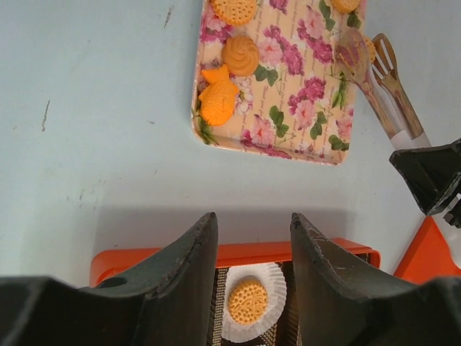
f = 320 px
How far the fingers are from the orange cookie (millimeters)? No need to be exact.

232

